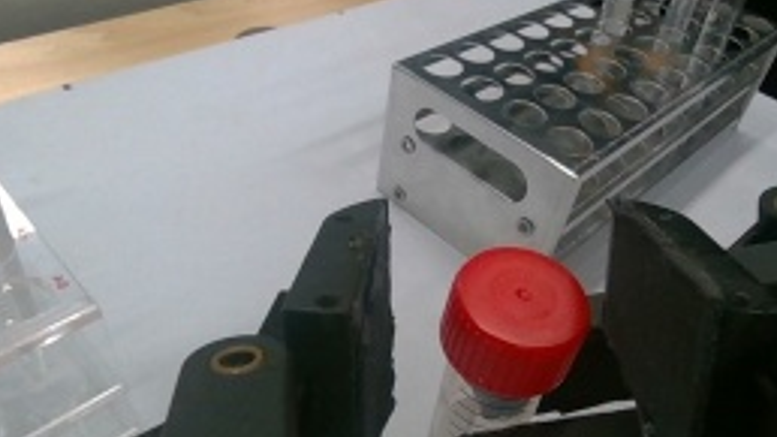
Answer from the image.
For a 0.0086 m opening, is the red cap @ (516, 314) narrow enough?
Nope
